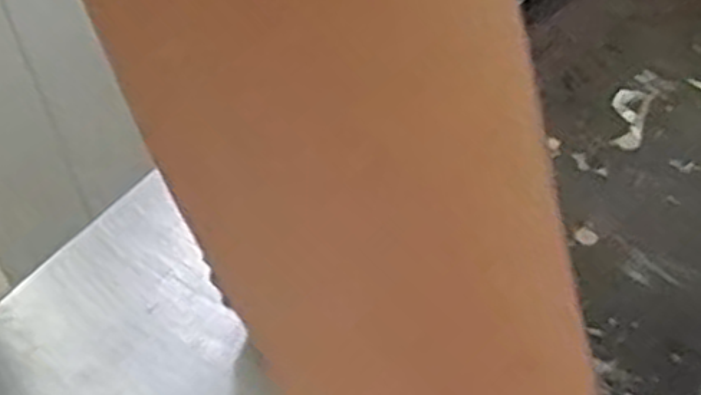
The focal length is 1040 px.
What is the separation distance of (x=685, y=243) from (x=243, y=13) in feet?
1.149

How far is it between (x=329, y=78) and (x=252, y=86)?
1.6 cm

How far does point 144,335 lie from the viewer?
0.533 metres

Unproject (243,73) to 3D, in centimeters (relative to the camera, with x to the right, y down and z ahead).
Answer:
(-2.2, -2.6, 23.0)

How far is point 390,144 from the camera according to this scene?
234 millimetres

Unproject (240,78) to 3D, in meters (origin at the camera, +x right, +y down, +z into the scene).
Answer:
(-0.023, -0.025, 0.231)

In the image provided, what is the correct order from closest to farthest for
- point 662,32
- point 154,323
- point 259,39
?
point 259,39, point 154,323, point 662,32

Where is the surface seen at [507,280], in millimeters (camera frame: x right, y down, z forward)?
(36, 19, 236)

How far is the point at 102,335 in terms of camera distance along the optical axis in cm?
53.5

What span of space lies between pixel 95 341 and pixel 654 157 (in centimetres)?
30.1

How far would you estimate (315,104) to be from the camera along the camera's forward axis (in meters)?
0.232

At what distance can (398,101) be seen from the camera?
9.16 inches

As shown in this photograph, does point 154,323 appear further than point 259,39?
Yes

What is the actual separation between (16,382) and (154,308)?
0.070 m

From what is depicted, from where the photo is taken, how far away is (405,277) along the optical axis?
0.235 m

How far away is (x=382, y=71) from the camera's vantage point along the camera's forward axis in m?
0.231

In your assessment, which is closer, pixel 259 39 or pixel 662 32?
pixel 259 39

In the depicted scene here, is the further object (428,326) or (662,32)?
(662,32)

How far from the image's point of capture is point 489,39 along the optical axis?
0.237m

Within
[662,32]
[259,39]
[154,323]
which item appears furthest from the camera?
[662,32]

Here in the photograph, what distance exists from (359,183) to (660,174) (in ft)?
1.146

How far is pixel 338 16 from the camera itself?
0.752 feet
